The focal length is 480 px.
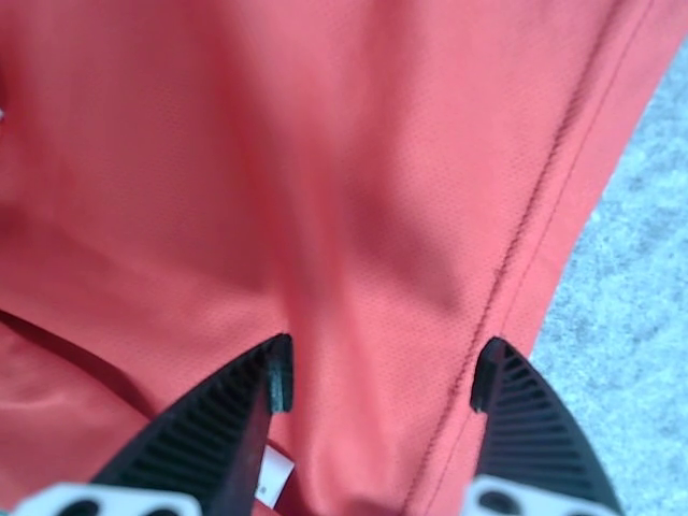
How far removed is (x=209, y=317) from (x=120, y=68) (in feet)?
0.24

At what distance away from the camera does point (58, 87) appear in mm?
131

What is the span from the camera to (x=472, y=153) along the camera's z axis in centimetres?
13.4

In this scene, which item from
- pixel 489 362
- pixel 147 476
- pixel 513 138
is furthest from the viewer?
pixel 513 138

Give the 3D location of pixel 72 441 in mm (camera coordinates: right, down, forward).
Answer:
(-84, 55, 147)

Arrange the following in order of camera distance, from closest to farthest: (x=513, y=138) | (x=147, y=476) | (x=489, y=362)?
(x=147, y=476), (x=489, y=362), (x=513, y=138)

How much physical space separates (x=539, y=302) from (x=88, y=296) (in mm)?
130

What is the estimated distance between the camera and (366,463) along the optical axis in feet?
0.49

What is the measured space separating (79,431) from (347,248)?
98mm

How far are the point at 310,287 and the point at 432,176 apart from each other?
0.05 meters

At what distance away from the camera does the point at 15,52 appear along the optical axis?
0.13 m

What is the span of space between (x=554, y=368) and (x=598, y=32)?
9.4cm

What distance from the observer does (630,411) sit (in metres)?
0.15

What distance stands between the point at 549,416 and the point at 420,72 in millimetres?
90

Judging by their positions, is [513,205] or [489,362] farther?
[513,205]

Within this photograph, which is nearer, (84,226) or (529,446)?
(529,446)

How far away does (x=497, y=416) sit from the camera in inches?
3.80

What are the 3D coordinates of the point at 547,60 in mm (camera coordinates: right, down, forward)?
(53, -53, 130)

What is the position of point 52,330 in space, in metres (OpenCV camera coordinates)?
(-0.087, 0.021, 0.141)

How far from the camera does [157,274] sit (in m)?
0.14

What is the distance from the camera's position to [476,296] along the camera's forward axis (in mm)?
141

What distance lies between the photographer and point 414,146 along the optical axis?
0.13 m
